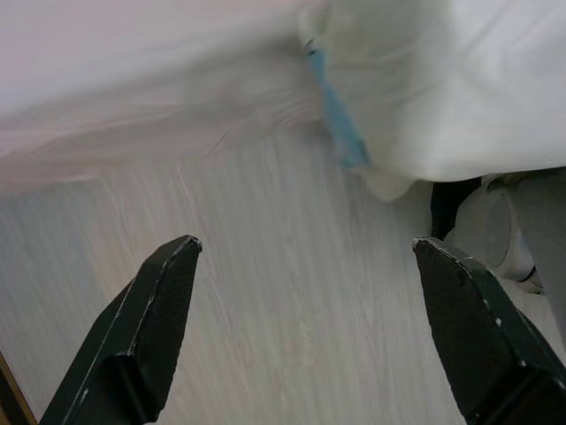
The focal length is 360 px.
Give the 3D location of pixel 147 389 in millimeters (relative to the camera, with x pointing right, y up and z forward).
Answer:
(-27, -35, 70)

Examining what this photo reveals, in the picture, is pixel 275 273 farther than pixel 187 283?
Yes

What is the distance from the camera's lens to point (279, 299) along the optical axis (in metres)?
0.70

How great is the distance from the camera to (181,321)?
9.1 centimetres

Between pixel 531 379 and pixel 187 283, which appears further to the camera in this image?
pixel 187 283

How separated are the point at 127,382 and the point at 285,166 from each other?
57.6cm

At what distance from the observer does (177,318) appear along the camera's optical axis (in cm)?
8.7

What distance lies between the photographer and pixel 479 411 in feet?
0.25

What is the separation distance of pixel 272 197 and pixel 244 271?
6.30 inches

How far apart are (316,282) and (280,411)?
0.31 meters

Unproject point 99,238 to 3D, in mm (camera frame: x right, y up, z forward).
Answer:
(-381, -58, 740)

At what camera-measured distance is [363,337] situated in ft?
2.27

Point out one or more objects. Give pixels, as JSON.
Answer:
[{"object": "blue tag", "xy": [336, 116]}]

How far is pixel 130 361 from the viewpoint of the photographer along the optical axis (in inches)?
2.52

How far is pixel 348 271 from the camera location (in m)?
0.66

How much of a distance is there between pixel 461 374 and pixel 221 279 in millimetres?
664

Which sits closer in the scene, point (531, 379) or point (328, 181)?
point (531, 379)

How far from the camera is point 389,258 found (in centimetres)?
64.2
